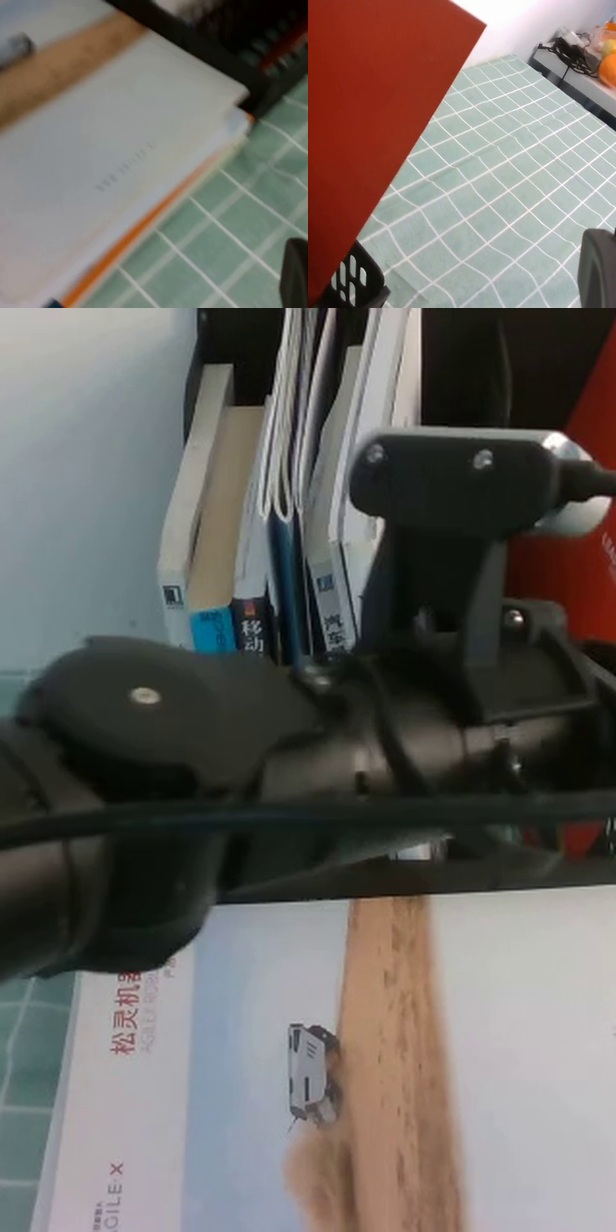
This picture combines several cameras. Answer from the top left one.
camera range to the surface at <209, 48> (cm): 35
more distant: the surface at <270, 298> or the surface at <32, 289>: surface at <270, 298>
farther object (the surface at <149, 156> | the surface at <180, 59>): surface at <180, 59>
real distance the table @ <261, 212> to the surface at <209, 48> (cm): 15
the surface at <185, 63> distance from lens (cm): 35
